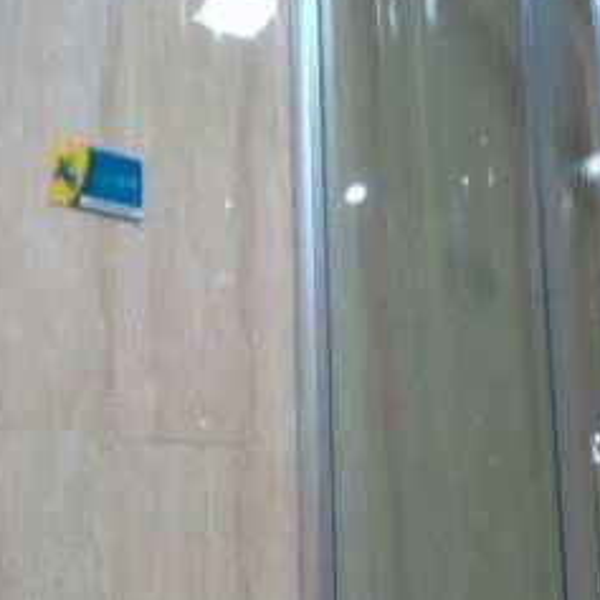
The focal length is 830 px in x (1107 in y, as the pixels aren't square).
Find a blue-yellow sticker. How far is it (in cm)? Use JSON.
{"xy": [100, 181], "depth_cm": 102.3}
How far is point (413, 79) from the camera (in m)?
1.065
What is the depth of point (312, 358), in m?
1.114
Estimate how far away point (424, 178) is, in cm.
102.8
